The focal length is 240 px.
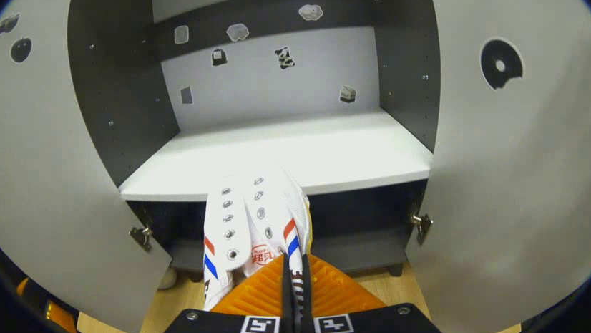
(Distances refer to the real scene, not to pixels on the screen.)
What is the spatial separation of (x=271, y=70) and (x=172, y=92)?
0.832ft

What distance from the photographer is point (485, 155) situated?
0.492 feet

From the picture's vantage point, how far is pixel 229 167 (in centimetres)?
34.8

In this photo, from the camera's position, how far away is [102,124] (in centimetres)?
27.8

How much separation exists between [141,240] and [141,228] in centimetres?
2.5

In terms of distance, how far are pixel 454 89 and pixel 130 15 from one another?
59.0 centimetres

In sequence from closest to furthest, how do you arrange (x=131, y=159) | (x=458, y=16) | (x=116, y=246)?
(x=458, y=16) → (x=116, y=246) → (x=131, y=159)

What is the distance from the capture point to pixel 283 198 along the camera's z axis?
0.17 m

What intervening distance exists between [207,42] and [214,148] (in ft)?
0.89

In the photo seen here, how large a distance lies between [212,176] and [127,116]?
235mm

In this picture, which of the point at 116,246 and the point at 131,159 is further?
the point at 131,159

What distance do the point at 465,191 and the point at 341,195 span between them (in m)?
0.38

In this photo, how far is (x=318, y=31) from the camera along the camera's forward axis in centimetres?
40.0

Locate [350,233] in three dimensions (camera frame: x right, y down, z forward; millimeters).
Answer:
(114, 161, 451)

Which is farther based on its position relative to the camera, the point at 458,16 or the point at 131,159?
the point at 131,159

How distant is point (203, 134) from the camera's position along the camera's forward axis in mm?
503

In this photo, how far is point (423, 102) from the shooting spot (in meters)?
0.28

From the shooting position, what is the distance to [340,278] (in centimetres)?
10.7

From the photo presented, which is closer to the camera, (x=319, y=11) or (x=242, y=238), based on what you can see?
(x=242, y=238)

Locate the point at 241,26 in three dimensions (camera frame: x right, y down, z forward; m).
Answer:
(-0.115, -0.336, 0.390)

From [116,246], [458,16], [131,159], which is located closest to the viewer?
[458,16]

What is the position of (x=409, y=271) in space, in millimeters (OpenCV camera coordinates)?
(281, 303, 460)

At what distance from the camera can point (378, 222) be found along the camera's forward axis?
0.47 meters
